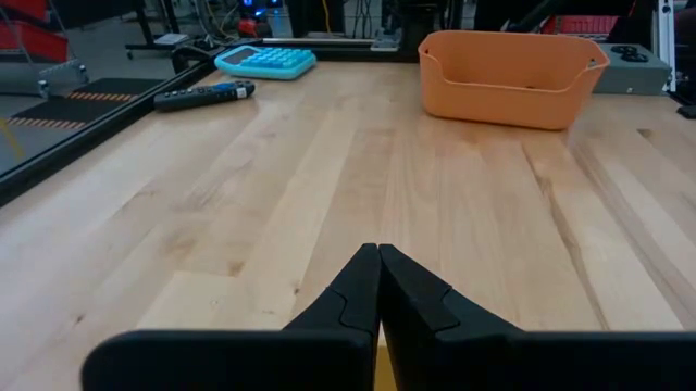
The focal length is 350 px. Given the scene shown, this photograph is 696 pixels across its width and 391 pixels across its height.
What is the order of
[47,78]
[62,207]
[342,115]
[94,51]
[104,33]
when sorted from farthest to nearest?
[104,33] → [94,51] → [47,78] → [342,115] → [62,207]

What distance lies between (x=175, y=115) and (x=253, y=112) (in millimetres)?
105

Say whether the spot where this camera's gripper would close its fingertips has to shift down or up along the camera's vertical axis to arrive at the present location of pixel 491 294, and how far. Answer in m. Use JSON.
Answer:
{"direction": "down", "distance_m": 0.040}

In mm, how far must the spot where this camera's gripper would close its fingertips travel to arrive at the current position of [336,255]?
144

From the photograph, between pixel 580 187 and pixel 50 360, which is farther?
pixel 580 187

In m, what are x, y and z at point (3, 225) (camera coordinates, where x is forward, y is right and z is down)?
(0.289, -0.288, 0.022)

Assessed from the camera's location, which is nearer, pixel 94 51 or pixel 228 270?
pixel 228 270

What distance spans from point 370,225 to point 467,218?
0.256 ft

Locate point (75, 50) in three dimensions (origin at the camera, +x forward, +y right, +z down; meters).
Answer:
(3.849, -3.045, -1.648)

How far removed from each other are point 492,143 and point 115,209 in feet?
1.235

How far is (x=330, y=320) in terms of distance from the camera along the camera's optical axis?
0.198 feet

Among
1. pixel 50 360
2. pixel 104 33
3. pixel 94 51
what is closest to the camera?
pixel 50 360

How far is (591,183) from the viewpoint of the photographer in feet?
1.052

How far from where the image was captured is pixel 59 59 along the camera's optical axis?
298.2 centimetres

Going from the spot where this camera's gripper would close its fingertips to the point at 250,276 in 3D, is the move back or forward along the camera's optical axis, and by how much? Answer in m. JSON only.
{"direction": "forward", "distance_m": 0.126}

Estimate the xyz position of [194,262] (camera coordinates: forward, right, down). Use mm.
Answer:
(247, -111, 44)

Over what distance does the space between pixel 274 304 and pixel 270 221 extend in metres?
0.085

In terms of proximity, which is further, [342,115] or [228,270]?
[342,115]

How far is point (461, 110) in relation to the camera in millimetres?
422

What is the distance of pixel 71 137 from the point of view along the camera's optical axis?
0.391 metres

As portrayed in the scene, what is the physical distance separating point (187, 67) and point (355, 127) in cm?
38.6

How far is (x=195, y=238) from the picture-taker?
0.268 metres

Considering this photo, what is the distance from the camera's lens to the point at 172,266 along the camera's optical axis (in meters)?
0.245

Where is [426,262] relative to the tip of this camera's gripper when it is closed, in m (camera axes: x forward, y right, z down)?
(0.134, 0.042, 0.025)

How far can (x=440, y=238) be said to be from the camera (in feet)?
0.865

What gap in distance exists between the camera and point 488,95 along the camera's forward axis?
39.7 centimetres

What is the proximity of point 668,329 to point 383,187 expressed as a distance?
0.698 ft
